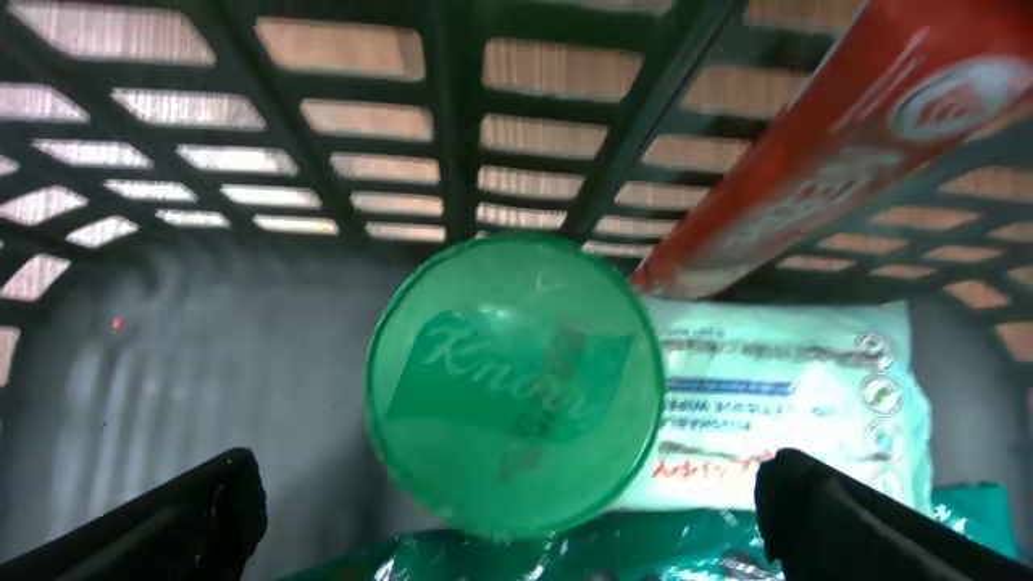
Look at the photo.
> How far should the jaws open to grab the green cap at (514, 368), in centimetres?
About 6.4 centimetres, judging by the image.
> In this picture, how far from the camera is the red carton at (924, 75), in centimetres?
Roughly 6.8 centimetres.
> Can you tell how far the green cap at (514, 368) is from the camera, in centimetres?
I'd estimate 11.1 centimetres.
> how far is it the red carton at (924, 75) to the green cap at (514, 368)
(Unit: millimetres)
~83 millimetres
